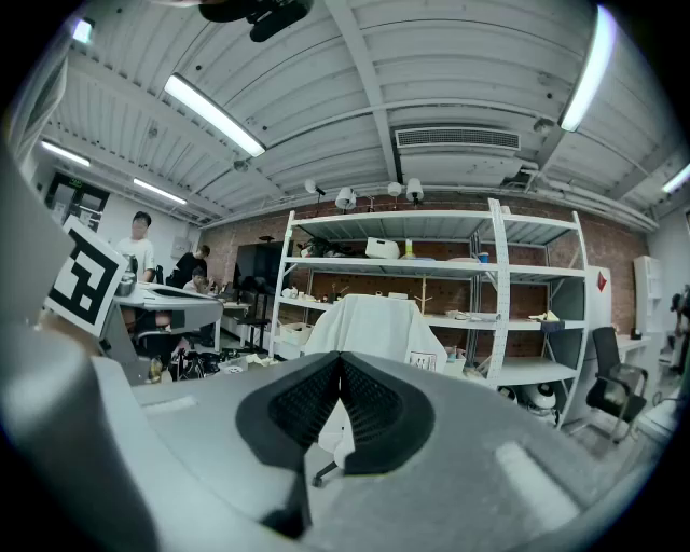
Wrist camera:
Query: depth of the white garment at <372, 328>
Answer in meters.
Result: 0.53
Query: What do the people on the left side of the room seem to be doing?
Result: Working around desks
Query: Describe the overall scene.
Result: This is a wide, fisheye view of a workshop or office-like room, with a dark gripper in the foreground. White shelves holding assorted items stand in front of a brick wall, and a few people are near desks on the left. Long lights hang from the pale ceiling, and an office chair is on the right.
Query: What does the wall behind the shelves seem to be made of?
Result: It seems to be made of reddish-brown brick.
